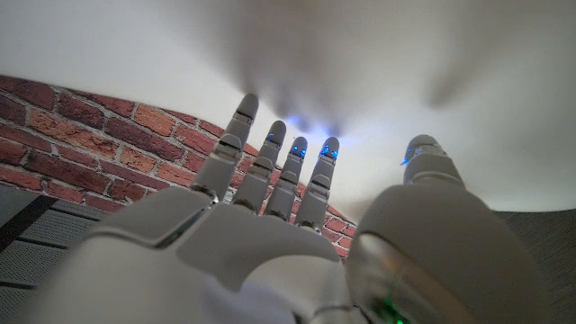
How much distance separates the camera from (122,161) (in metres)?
0.574

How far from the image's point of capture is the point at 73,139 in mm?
524

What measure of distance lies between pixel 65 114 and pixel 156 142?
7.73 inches

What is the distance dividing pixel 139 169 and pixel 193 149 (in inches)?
6.89

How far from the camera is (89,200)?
1.997 feet

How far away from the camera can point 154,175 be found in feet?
2.015

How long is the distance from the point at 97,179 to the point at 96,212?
98.7 cm

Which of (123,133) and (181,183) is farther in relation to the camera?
(181,183)

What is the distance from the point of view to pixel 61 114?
48.9cm

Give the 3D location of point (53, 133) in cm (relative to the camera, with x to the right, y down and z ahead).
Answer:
(-60.4, -8.3, 51.0)

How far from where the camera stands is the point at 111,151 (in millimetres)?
555

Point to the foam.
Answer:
[378, 62]

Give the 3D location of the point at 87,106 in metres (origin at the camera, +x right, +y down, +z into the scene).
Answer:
(-0.495, -0.140, 0.487)

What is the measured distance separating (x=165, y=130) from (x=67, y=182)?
0.335 meters

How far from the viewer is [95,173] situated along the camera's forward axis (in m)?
0.587

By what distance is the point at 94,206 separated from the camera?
618mm
